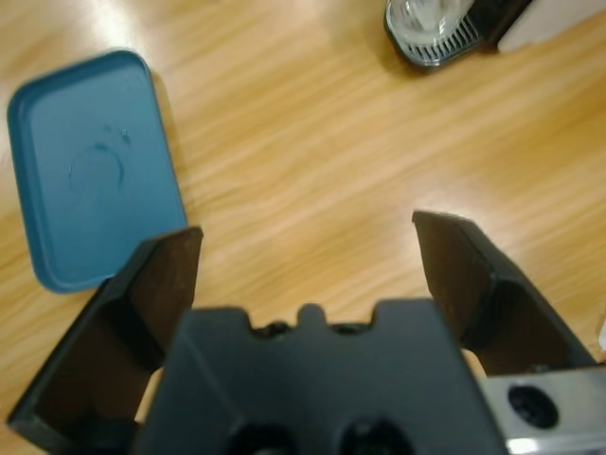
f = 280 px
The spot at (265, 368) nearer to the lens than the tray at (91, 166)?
Yes.
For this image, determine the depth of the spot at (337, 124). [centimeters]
The camera is 28.9 cm from the spot at (337, 124).
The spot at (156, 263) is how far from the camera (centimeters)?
The depth is 8.7 cm.
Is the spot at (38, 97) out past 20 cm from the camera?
Yes.
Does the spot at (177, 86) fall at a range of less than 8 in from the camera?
No.
